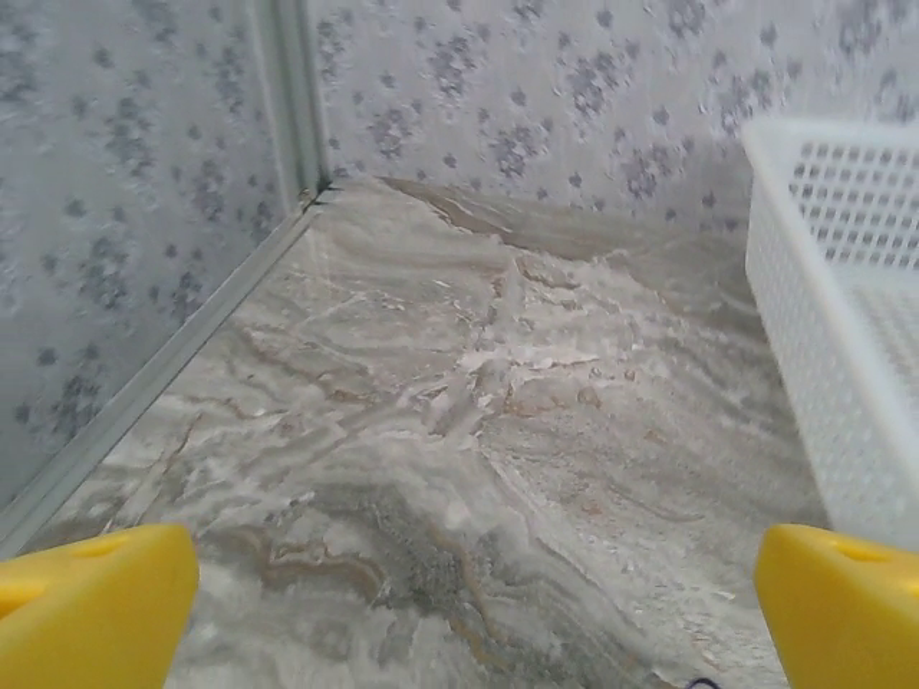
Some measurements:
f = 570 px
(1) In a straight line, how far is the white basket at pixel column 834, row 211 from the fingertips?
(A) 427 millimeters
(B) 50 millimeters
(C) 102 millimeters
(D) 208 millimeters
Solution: A
